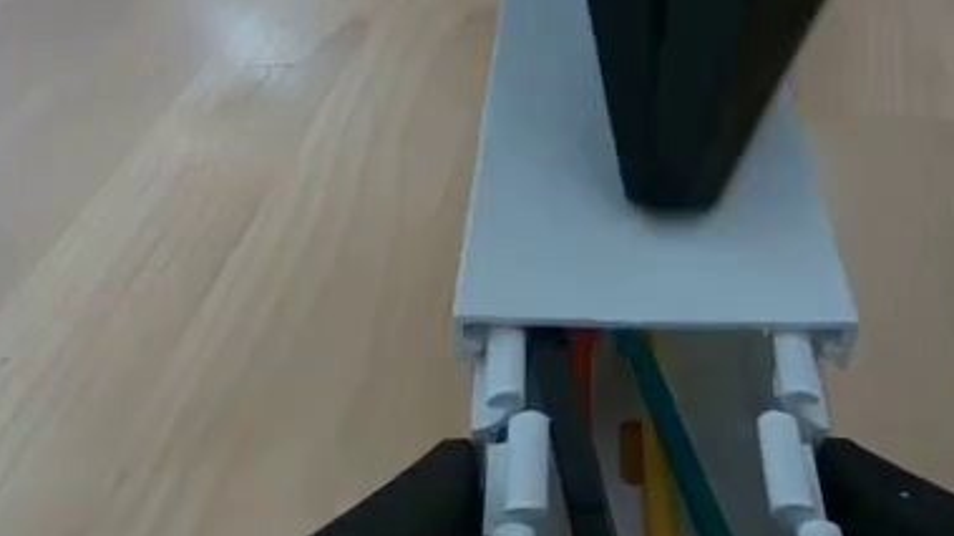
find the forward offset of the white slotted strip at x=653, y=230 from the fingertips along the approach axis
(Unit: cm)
About 1.4 cm, forward only.
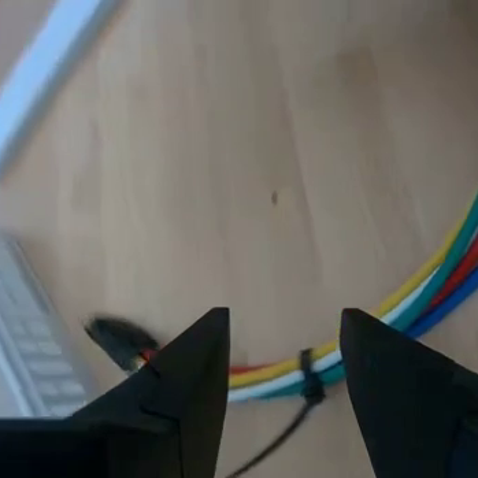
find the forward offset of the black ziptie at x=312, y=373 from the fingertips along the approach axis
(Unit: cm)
About 4.9 cm, forward only.
